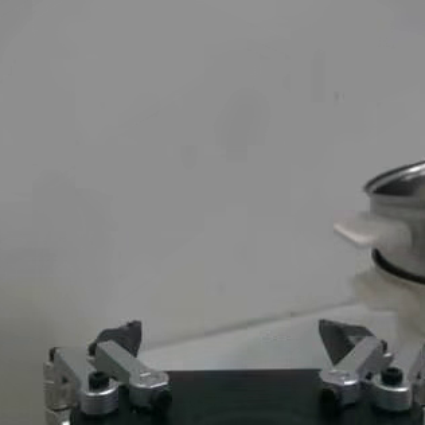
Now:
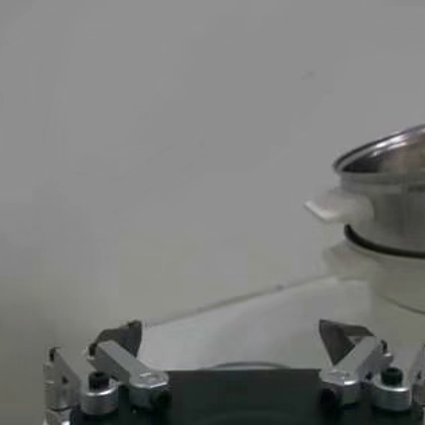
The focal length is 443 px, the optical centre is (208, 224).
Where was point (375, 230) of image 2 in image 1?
[410, 258]
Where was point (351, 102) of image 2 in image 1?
[376, 127]
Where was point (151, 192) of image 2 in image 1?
[165, 208]
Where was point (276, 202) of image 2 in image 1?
[294, 224]
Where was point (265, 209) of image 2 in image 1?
[282, 231]
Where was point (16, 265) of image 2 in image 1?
[21, 275]
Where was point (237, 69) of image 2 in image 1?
[261, 86]
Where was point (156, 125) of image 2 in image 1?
[175, 139]
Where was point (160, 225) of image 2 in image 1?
[173, 242]
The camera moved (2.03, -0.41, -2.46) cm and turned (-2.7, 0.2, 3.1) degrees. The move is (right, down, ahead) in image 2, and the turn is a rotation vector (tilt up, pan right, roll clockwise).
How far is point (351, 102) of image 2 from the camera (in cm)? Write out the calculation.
Match in image 1: (376, 127)
Lens distortion: small
With the camera's turn undone = (376, 127) rotated by (2.7, -0.2, -3.1) degrees = (370, 96)
Disparity in x = 370 - 351 = 19 px
Pixels from centre = 370 - 208 = 162 px
Depth = (focal length * move right - pixels from centre * move ahead) / disparity = (443 * 2.03 - 162 * (-2.46)) / 19 = (899.29 - (-398.52)) / 19 = 1297.81 / 19 = 68.3 cm
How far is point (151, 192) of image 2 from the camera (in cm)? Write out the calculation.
Match in image 1: (165, 208)
Lens distortion: small
With the camera's turn undone = (165, 208) rotated by (2.7, -0.2, -3.1) degrees = (162, 189)
Disparity in x = 162 - 151 = 11 px
Pixels from centre = 162 - 208 = -46 px
Depth = (focal length * move right - pixels from centre * move ahead) / disparity = (443 * 2.03 - (-46) * (-2.46)) / 11 = (899.29 - 113.16) / 11 = 786.13 / 11 = 71.5 cm
